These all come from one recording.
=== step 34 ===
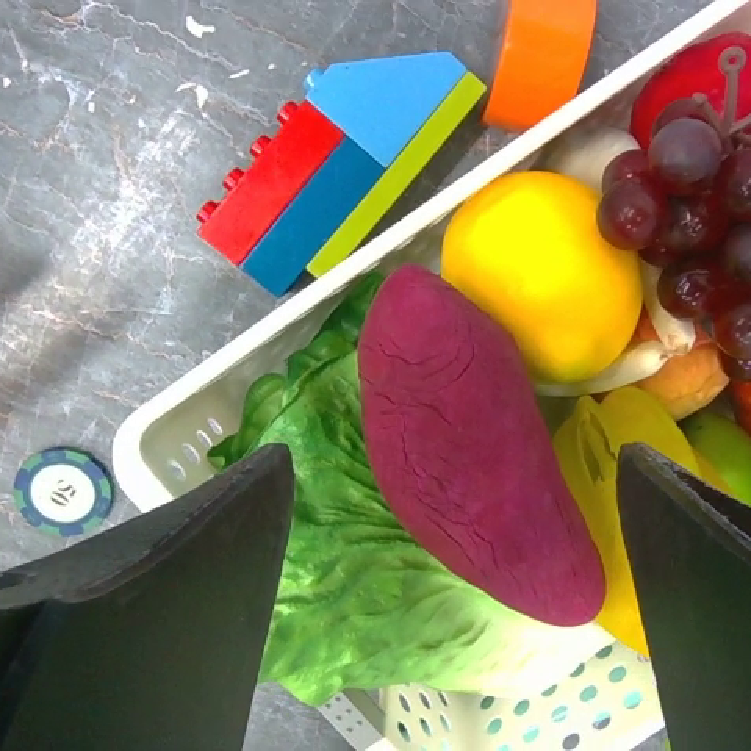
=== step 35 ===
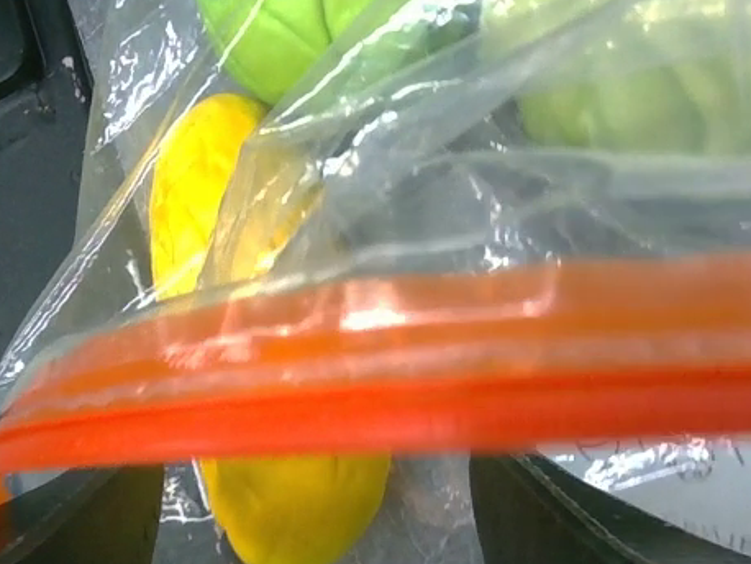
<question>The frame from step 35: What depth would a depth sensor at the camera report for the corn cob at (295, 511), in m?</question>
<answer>0.156 m</answer>
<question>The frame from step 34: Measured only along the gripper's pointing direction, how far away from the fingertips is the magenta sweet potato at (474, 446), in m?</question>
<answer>0.015 m</answer>
